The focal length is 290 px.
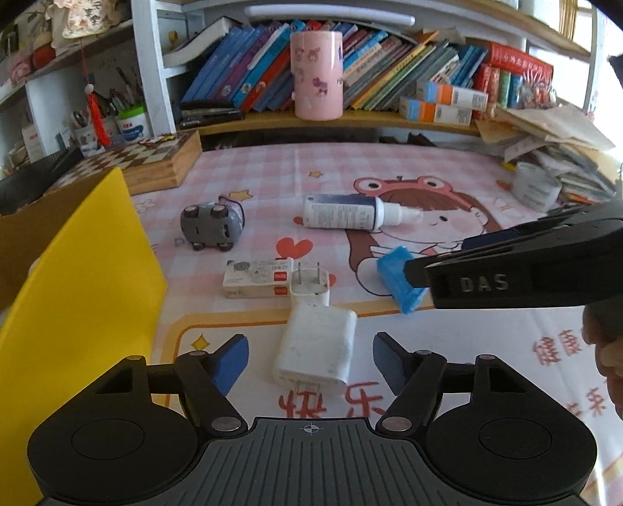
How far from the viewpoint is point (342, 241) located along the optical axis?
0.271 meters

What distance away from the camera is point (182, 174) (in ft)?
1.240

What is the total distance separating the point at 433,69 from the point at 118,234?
59.0cm

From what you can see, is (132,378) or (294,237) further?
(294,237)

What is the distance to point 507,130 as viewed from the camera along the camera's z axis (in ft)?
1.371

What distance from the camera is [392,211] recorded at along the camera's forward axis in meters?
0.266

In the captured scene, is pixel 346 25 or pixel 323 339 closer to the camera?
pixel 323 339

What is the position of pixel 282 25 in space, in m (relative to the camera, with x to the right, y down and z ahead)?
(-0.056, -0.437, 0.387)

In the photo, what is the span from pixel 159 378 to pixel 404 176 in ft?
1.243

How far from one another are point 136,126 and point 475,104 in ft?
2.266

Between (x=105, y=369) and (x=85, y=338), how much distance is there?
0.93 inches

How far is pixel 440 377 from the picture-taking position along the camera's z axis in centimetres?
7.9

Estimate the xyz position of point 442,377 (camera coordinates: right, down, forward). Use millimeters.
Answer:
(40, 34, 80)

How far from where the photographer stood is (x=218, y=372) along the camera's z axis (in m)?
0.098

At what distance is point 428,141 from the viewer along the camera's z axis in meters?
0.643

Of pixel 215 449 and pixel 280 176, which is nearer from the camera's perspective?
pixel 215 449

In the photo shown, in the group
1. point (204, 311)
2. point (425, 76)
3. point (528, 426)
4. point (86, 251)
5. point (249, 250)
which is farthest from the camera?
point (425, 76)

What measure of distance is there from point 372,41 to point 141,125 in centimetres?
48.9

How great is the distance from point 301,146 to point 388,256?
31.5 cm

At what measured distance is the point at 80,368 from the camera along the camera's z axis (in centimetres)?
10.2

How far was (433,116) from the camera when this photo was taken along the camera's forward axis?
1.521 ft

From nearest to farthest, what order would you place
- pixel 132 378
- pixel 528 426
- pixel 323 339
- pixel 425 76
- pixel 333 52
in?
pixel 528 426 → pixel 132 378 → pixel 323 339 → pixel 333 52 → pixel 425 76

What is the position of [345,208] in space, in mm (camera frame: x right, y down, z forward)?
(30, -55, 262)
